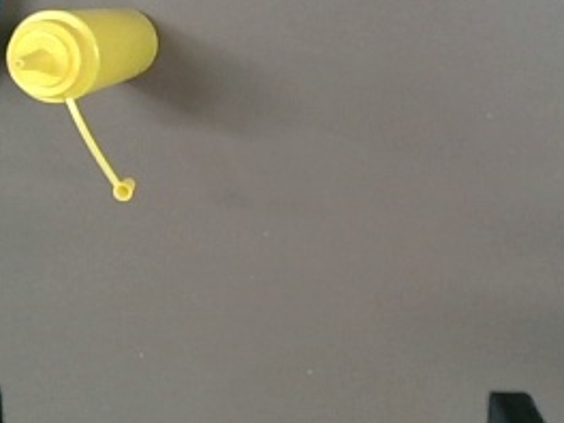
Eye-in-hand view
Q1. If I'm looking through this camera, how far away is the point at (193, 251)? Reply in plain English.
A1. It's 58.7 cm away.

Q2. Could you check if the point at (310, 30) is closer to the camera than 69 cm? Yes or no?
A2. yes

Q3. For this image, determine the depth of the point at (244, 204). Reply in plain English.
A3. Roughly 57.4 cm.

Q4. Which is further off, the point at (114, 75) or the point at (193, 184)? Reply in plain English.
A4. The point at (193, 184) is more distant.

